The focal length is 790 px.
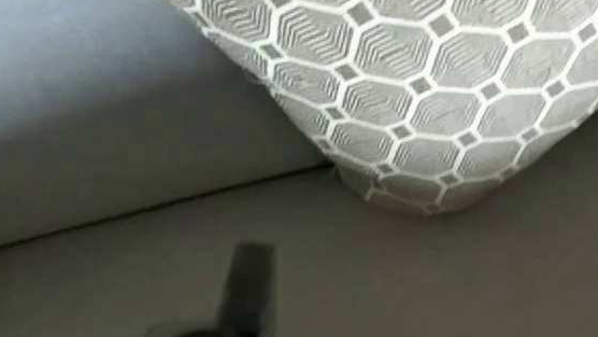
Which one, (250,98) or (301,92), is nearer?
(301,92)

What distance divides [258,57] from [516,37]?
14.9 cm

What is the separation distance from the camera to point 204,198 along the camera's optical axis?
0.674 meters

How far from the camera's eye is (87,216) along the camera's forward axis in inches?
26.12

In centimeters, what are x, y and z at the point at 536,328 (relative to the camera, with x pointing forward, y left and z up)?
(54.6, -16.7, -11.3)

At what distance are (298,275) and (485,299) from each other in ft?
0.467

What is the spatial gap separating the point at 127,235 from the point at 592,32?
393mm

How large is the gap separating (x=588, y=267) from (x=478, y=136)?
0.148 meters

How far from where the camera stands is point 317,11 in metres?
0.432

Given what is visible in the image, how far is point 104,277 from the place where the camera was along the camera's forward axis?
627mm

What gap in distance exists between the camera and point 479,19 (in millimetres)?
436

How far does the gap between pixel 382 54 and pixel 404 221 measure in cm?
20.6

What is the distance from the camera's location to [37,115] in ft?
1.973

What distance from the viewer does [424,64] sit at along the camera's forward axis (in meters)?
0.456

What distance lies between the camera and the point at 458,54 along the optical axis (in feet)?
1.484

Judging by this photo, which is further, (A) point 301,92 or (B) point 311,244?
(B) point 311,244

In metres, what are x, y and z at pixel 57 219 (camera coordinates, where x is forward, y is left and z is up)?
(0.659, 0.200, -0.042)

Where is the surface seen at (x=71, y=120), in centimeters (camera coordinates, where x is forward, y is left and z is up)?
(60.9, 17.3, 3.6)

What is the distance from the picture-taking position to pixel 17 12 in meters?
0.552

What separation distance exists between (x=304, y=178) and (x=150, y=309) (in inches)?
6.74
